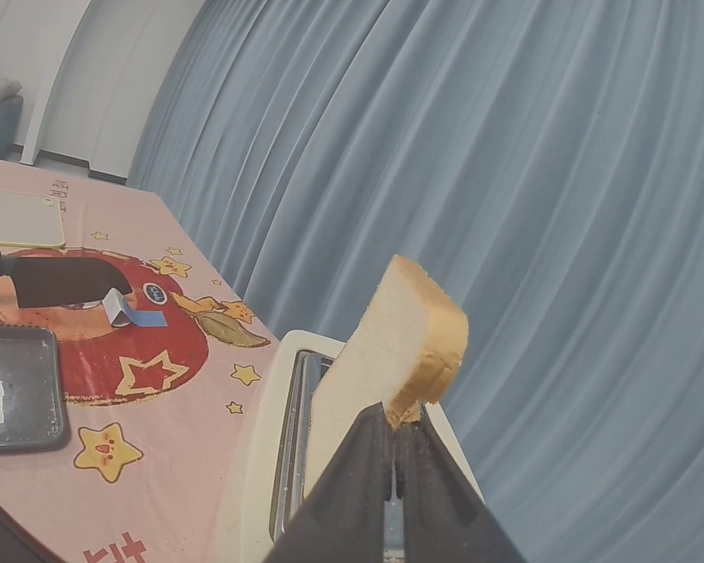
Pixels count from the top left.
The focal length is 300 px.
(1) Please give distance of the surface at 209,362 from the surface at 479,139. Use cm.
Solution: about 81.7 centimetres
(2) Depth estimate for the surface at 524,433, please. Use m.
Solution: about 0.694 metres
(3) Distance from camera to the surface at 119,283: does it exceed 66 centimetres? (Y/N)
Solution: N
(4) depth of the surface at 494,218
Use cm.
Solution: about 73.2 centimetres
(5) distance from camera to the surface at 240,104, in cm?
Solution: about 155.0 centimetres
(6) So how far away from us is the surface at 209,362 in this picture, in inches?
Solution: about 15.0 inches
